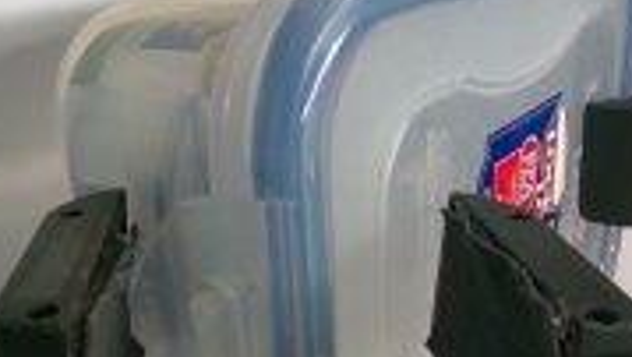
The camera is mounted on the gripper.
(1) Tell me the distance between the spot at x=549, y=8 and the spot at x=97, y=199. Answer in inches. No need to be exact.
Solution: It's about 4 inches.
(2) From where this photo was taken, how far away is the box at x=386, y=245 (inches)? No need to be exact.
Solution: It's 4 inches away.
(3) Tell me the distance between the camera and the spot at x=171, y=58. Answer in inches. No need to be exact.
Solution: About 4 inches from the camera.
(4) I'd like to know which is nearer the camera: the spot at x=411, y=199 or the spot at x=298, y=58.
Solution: Should be the spot at x=298, y=58.
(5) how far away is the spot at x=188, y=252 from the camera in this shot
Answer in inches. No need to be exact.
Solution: It's 4 inches away.
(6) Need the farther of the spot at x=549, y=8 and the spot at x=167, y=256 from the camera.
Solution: The spot at x=549, y=8.
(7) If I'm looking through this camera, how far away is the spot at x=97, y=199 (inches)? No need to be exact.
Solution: Roughly 4 inches.
